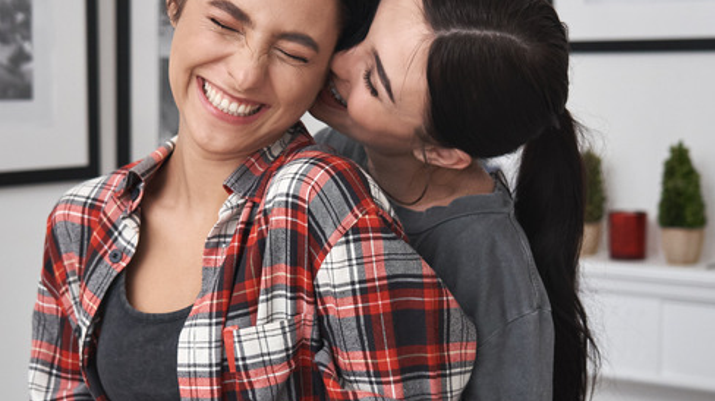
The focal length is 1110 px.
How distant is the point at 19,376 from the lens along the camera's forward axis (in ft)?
9.36

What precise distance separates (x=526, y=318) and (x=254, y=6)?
47cm

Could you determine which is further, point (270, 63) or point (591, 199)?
point (591, 199)

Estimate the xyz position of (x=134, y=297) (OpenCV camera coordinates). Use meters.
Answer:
(-0.27, 0.12, 1.36)

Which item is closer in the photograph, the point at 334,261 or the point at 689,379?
the point at 334,261

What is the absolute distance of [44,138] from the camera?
111 inches

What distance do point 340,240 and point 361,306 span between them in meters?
0.07

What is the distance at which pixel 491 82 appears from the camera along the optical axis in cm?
126

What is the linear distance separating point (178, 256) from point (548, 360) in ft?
1.51

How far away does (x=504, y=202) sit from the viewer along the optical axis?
136cm

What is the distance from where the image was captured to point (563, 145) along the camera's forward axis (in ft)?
4.69

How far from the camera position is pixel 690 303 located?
2966 mm

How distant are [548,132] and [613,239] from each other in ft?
5.87

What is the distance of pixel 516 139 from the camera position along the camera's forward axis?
4.37ft

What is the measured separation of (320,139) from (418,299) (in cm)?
61

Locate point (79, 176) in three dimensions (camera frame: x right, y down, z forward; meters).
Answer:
(-0.73, -0.06, 2.91)

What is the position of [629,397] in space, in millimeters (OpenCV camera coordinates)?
(801, 581, 3279)

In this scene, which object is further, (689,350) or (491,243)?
(689,350)

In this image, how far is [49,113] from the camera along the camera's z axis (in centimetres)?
282

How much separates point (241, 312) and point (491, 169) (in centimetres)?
47

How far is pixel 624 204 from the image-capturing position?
328cm
